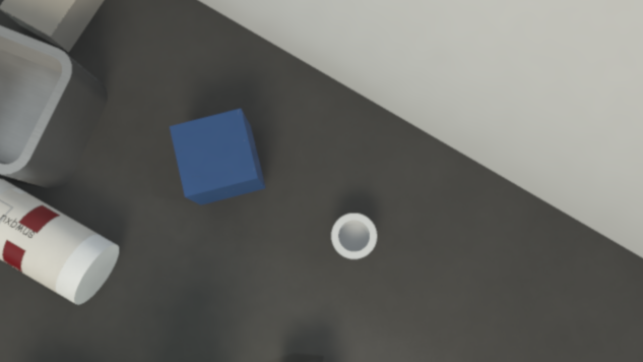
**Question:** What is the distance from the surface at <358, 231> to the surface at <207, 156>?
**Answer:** 12.3cm

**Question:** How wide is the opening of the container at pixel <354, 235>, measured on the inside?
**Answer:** 2.2cm

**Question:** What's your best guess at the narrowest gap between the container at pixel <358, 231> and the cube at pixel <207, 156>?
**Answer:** 6.0cm

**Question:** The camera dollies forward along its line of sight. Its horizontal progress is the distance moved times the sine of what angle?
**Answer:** 9 deg

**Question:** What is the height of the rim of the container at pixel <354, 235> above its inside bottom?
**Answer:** 1.7cm

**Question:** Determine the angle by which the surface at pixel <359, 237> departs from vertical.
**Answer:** 90 deg

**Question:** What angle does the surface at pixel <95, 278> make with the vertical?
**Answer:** 0 deg

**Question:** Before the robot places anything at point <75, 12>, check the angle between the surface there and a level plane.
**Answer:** 90 deg

